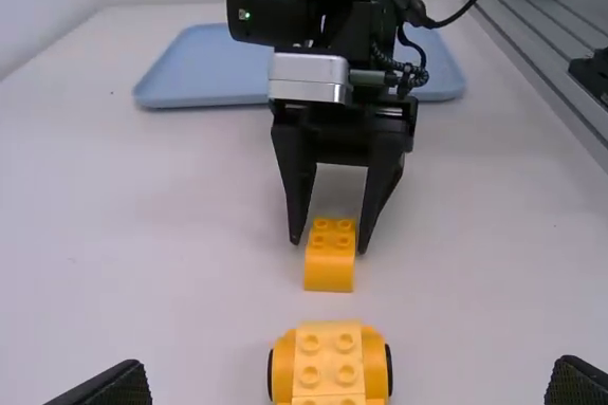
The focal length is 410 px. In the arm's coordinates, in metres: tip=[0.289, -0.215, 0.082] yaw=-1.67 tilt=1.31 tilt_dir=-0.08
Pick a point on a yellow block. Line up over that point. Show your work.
Yellow block: at (330, 251)
Going straight down, the gripper lands: below the picture
Offset right in the picture ≈ -0.019 m
Offset up in the picture ≈ 0.141 m
Picture right, in the arm's axes = (cos(yaw), sin(yaw)) = (cos(-1.67), sin(-1.67)) = (-0.099, -0.995)
Picture up, in the arm's axes = (-sin(yaw), cos(yaw)) = (0.995, -0.099)
Move = offset right × picture right + offset up × picture up = -0.019 × (-0.099, -0.995) + 0.141 × (0.995, -0.099) = (0.142, 0.005) m
Target = tip + move = (0.289, -0.215) + (0.142, 0.005) = (0.431, -0.210) m
Distance to move = √(0.142² + 0.005²) = 0.142 m
Lined up to begin with (within 0.02 m)? 0.142 ≥ 0.02, so no
